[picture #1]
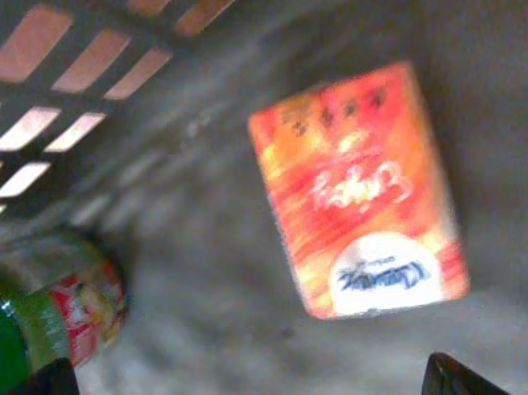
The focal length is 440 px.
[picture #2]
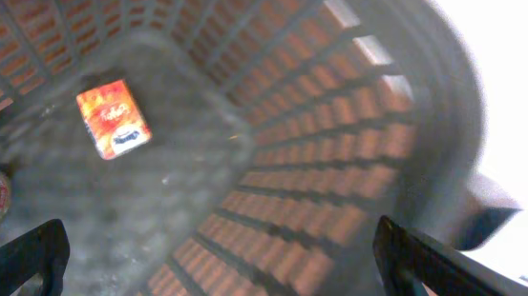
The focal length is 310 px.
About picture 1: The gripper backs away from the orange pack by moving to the left.
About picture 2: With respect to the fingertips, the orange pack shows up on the left side of the frame.
